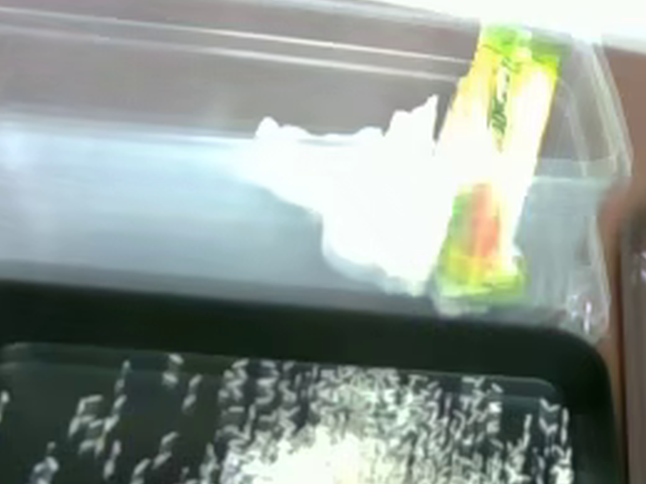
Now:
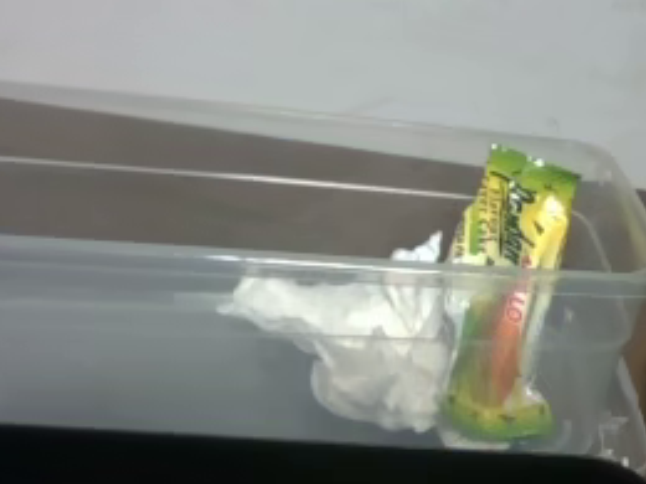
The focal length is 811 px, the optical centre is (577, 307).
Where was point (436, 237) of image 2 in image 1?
[432, 100]
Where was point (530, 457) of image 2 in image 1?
[504, 327]
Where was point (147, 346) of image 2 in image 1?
[182, 207]
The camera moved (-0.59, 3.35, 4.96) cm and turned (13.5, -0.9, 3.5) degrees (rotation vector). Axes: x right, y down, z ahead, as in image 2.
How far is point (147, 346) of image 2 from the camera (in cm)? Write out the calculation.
Same point in image 1: (182, 207)
Lens distortion: small
Without the rotation = (182, 207) rotated by (-13.5, 0.9, -3.5) degrees = (197, 423)
Shift in y = 423 − 346 = 77 px
Pixels from centre = 423 − 307 = 116 px
Depth = (focal length × move down − pixels from centre × move ahead) / shift = (811 × 3.35 − 116 × 4.96) / 77 = (2716.85 − 575.36) / 77 = 2141.49 / 77 = 27.8 cm
